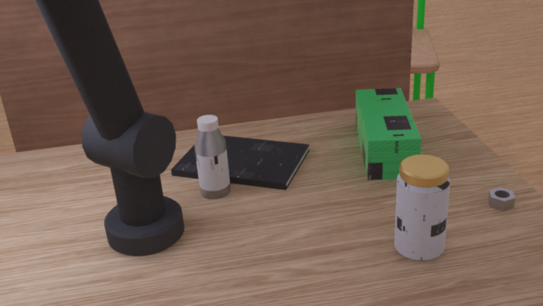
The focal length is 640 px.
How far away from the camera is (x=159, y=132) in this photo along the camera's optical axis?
798mm

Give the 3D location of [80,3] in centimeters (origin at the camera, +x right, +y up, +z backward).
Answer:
(-20.1, 15.6, -66.8)

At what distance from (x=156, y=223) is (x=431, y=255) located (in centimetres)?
36.0

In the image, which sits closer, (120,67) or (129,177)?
(120,67)

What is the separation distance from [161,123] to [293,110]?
615 mm

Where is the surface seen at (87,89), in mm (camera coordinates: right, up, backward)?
(-211, 73, -730)

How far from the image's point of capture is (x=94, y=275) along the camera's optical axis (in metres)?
0.813

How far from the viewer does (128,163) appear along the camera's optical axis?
2.550ft

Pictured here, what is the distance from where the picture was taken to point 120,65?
29.02 inches

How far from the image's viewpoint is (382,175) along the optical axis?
38.48 inches

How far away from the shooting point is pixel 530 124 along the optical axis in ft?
8.761

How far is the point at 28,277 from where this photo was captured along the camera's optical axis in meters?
0.818

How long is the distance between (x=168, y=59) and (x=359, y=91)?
1.326 feet

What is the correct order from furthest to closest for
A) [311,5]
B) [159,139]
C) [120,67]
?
[311,5], [159,139], [120,67]

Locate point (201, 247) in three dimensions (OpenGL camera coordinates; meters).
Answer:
(-0.094, -0.127, -0.854)

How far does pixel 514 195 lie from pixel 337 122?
0.375 m

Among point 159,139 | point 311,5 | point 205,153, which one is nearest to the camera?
point 159,139

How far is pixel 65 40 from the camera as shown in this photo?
0.687 m

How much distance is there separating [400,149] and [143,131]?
396 millimetres

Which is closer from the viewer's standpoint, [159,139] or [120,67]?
[120,67]

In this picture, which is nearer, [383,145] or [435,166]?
[435,166]

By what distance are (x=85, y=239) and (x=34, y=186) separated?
0.647 ft

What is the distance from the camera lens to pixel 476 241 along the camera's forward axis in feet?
2.727
